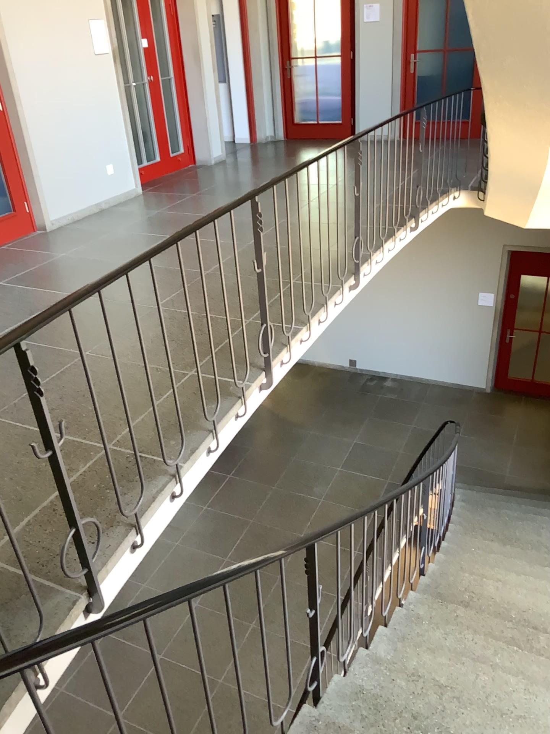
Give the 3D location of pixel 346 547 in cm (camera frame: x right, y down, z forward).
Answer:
(31, 81, 262)

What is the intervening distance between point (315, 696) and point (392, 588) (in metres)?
1.06

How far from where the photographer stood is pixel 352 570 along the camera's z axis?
2736 millimetres

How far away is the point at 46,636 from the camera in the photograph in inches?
65.2

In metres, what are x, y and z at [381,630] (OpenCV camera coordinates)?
(0.57, 1.45, 3.24)

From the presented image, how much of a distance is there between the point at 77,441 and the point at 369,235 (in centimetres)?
282

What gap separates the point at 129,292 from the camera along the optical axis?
2.14 meters

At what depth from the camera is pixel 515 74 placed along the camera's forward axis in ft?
9.17

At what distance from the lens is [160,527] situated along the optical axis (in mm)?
2396

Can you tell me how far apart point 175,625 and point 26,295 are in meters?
3.18

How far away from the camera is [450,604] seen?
3.79m

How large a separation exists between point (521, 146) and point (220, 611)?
3169mm

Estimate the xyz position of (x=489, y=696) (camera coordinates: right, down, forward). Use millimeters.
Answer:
(1010, 1578, 2848)

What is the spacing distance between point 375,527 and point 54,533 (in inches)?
63.5

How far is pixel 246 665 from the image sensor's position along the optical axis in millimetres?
1942

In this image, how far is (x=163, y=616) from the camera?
166cm

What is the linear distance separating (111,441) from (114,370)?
2.23 ft

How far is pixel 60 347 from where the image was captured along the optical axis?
3229 mm
